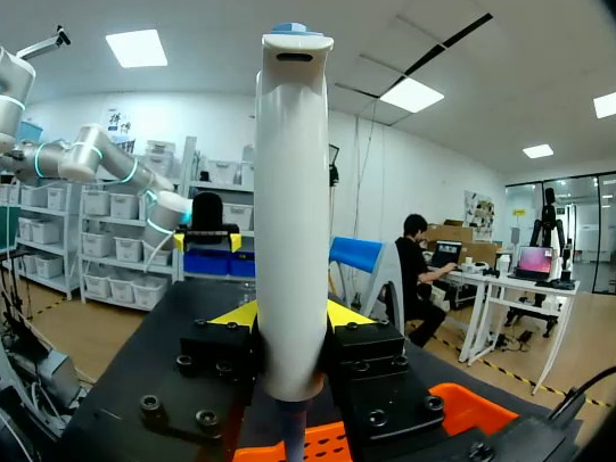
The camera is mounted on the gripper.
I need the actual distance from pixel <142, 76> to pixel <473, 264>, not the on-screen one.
About 3.89 metres.
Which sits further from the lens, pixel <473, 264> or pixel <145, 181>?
Pixel <473, 264>.
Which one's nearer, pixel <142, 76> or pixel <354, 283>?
Pixel <142, 76> is nearer.
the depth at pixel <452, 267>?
1.80 metres.
